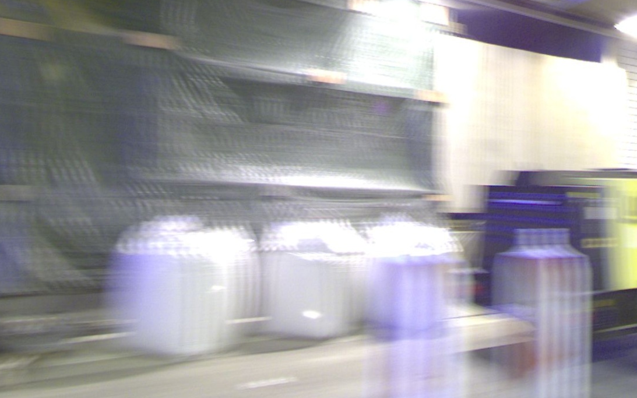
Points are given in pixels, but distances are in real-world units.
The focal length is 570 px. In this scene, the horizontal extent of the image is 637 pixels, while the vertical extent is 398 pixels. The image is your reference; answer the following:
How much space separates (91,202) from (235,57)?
227cm

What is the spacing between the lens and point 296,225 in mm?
6054

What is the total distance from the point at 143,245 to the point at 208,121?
2.14 meters

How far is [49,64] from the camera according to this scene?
607cm

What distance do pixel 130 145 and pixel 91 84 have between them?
0.72 m

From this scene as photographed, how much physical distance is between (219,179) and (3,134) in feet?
7.24

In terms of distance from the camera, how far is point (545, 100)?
920 centimetres

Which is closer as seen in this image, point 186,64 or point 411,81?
point 186,64

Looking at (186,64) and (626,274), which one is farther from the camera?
(186,64)

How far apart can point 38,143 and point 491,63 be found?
20.6 ft

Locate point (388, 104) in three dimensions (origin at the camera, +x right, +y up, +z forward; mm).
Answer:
(993, 1270, 7990)

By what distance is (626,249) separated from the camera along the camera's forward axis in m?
4.65

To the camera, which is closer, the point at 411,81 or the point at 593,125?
the point at 411,81

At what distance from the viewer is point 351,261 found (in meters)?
6.22

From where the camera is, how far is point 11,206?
5.92 metres

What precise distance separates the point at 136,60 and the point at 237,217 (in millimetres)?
2015

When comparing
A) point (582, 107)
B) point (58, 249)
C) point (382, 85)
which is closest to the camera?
point (58, 249)

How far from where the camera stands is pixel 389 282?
6255mm

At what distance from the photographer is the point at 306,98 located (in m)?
7.44

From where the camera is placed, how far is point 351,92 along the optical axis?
766 centimetres

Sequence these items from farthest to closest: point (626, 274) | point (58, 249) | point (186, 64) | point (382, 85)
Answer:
point (382, 85) > point (186, 64) > point (58, 249) > point (626, 274)

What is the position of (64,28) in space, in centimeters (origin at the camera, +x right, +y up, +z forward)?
(-260, 168, 612)

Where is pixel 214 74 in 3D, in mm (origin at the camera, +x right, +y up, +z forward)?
(-1218, 1409, 6888)
